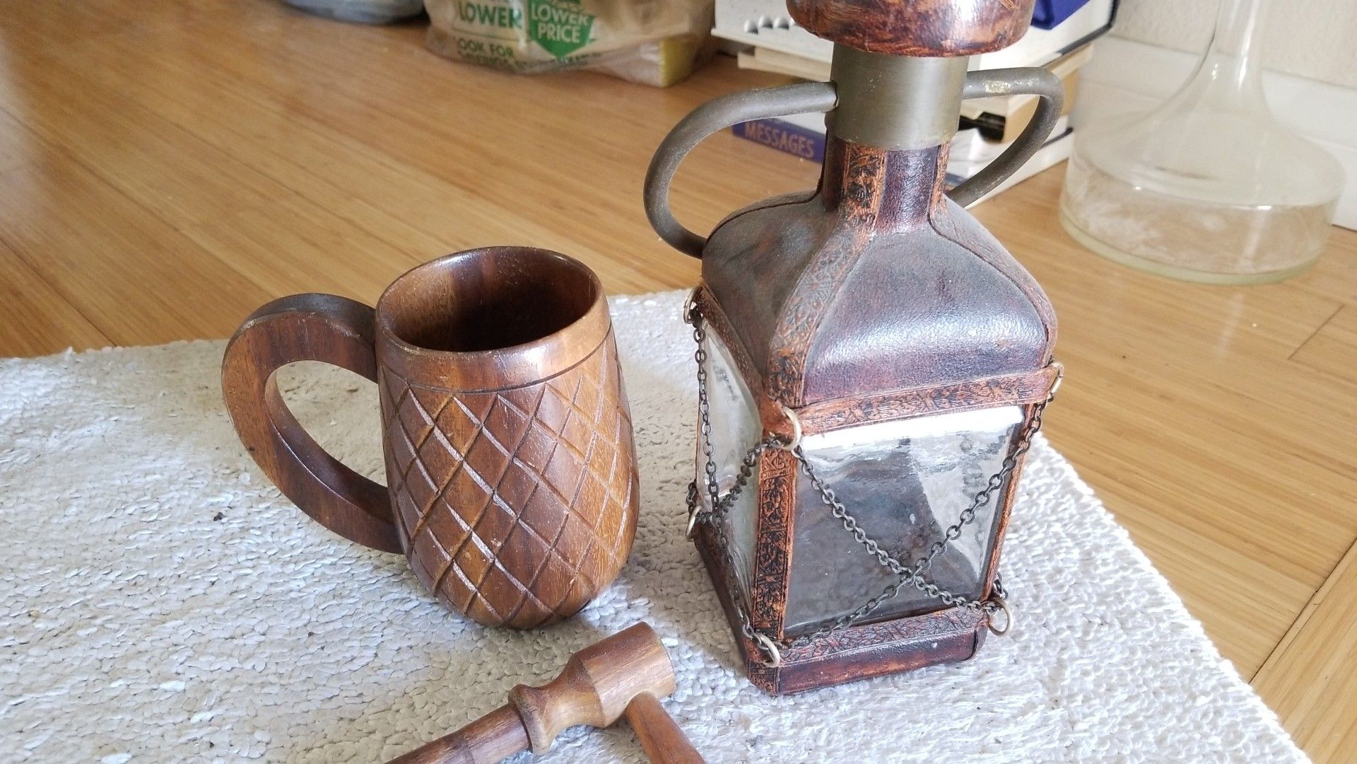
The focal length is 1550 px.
For my lab report, what is the width of the wooden mug @ 461,427, in metres? Digits only. 0.159
Please give distance of the mug handle @ 278,424 from the wooden mug @ 461,427. (in metres) Digits only. 0.085
